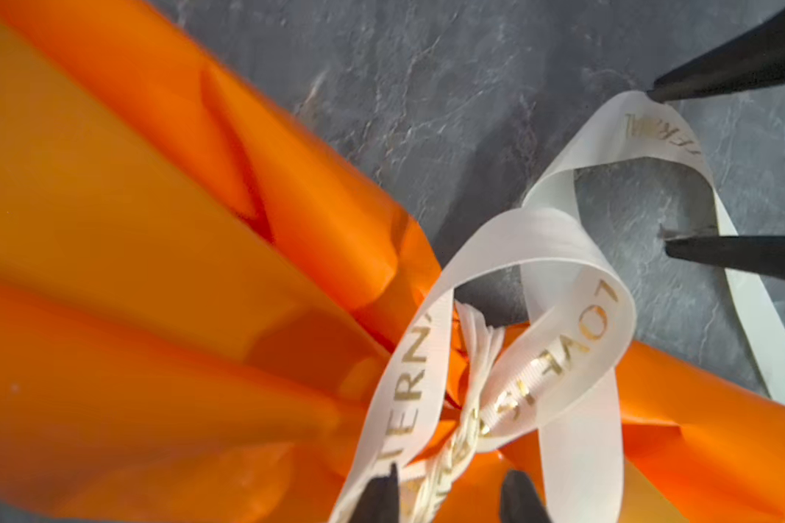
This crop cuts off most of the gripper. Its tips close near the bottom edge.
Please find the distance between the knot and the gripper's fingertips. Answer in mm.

39 millimetres

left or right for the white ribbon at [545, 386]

right

